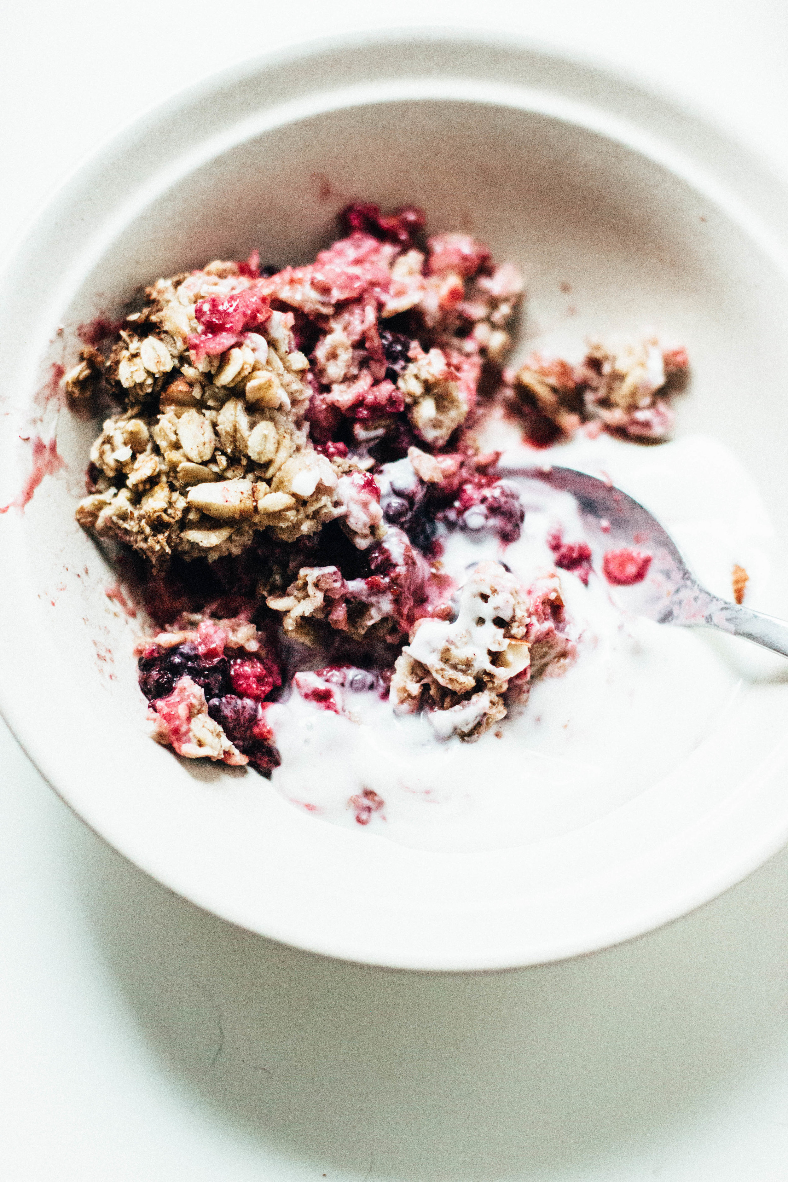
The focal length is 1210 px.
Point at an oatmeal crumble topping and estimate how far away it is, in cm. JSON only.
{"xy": [339, 482], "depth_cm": 21.5}
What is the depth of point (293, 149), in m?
0.227
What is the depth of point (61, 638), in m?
0.205
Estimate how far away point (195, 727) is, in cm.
21.0
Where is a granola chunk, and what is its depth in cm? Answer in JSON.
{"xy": [211, 433], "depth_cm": 20.9}
